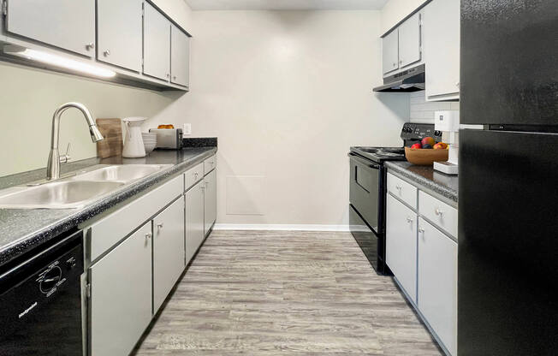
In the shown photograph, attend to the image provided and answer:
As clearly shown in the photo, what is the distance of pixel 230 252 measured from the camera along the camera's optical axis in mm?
3602

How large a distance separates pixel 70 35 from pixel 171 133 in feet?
6.60

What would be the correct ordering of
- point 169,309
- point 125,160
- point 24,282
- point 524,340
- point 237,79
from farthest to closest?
point 237,79
point 125,160
point 169,309
point 24,282
point 524,340

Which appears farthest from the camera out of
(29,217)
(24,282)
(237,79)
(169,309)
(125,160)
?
(237,79)

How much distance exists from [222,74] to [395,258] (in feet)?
8.44

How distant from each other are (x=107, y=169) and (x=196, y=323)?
3.42ft

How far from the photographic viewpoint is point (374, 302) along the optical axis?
2.57m

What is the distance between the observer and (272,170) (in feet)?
14.1

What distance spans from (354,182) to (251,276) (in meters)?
1.49

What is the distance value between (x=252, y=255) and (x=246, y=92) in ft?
5.60

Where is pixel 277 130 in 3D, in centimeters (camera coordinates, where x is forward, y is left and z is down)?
(427, 1, -50)

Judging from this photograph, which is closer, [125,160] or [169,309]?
[169,309]

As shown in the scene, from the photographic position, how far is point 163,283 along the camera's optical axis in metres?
2.34

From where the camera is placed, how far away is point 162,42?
3.15 metres

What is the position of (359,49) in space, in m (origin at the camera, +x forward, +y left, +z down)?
(4.15, -0.82, -1.31)

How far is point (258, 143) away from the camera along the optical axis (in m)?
4.29

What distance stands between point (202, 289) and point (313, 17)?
289 cm

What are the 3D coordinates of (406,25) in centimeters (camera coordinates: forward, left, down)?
(334, -104, -125)

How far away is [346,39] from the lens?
13.6 feet

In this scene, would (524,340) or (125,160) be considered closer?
(524,340)

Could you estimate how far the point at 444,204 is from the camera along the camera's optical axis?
6.07 feet

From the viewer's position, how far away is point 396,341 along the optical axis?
2102 mm

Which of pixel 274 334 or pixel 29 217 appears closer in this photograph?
pixel 29 217
